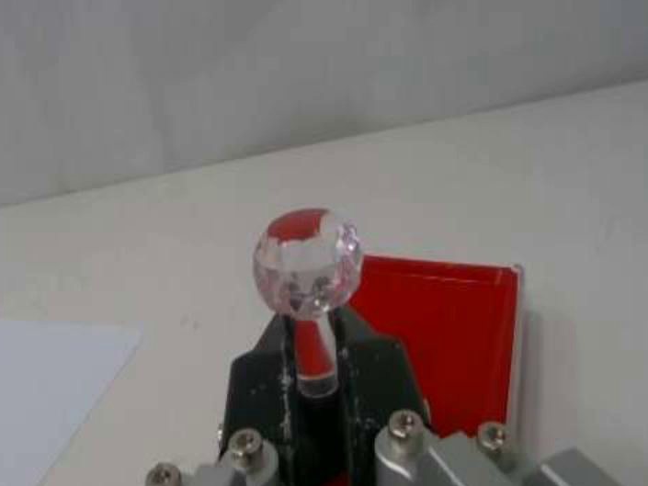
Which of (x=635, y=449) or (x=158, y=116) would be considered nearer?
(x=635, y=449)

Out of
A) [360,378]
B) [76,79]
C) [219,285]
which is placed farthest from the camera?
[76,79]

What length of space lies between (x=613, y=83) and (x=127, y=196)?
417 millimetres

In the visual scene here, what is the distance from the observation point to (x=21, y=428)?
0.204 meters

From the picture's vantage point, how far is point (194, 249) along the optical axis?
0.308 meters

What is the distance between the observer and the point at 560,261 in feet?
0.776

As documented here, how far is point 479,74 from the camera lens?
0.374 metres

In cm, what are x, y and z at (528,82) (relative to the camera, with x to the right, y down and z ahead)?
(16.4, -9.7, 37.6)

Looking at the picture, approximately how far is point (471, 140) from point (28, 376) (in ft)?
1.057

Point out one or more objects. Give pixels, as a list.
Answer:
- stamp (306, 263)

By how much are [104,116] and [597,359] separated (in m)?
0.396

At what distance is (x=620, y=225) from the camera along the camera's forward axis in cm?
25.0

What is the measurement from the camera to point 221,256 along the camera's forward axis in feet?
0.976

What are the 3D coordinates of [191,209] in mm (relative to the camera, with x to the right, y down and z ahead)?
(-108, -20, 355)

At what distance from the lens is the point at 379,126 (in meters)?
0.395

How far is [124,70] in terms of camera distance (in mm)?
381

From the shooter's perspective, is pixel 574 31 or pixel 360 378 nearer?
pixel 360 378

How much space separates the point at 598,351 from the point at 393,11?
0.796 ft
